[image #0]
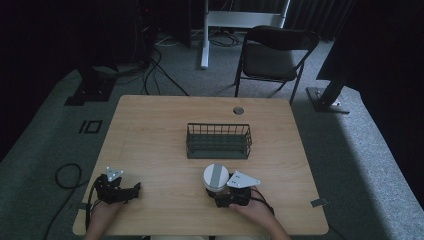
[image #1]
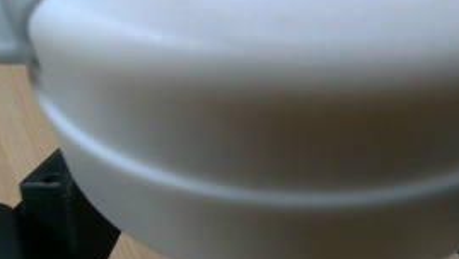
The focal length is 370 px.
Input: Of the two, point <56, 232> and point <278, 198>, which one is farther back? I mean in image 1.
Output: point <56, 232>
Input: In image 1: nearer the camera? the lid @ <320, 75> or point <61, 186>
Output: the lid @ <320, 75>
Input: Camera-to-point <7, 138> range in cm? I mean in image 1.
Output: approximately 19.3 centimetres
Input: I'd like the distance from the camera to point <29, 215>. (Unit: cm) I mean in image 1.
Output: approximately 7.0 centimetres
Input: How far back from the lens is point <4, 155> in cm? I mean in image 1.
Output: approximately 18.4 centimetres
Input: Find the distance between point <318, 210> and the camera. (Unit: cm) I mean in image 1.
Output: approximately 4.6 centimetres
